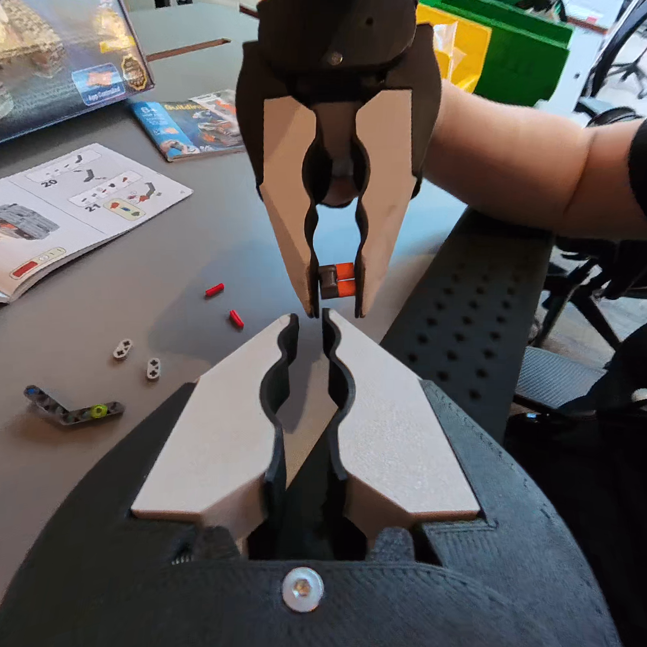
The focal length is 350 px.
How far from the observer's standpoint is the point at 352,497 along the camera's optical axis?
68 mm

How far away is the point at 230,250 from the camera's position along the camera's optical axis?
0.31m

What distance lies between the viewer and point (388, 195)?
157mm

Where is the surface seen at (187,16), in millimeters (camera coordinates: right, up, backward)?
(-255, 565, -685)

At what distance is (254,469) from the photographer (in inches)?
2.73

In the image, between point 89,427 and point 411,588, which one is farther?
point 89,427

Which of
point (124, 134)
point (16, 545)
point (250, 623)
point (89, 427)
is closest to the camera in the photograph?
point (250, 623)

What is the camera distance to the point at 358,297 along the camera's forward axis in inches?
6.11

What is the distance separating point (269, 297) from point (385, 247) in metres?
0.15

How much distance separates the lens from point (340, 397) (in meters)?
0.11

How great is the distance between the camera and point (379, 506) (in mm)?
64

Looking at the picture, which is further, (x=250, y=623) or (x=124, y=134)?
(x=124, y=134)

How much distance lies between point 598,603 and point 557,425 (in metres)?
0.26

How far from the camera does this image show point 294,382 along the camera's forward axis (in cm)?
23.8

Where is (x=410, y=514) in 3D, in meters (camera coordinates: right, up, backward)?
(0.016, -0.035, -0.062)

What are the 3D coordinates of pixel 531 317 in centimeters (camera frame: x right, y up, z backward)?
(17.3, 0.2, -29.9)

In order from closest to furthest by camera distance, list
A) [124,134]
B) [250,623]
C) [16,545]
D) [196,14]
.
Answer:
[250,623] → [16,545] → [124,134] → [196,14]

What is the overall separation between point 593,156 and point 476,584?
399 mm

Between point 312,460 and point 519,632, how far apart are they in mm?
154

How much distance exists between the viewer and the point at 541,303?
1461 mm

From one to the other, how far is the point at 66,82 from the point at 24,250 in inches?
7.88

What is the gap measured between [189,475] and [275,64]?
0.18 meters
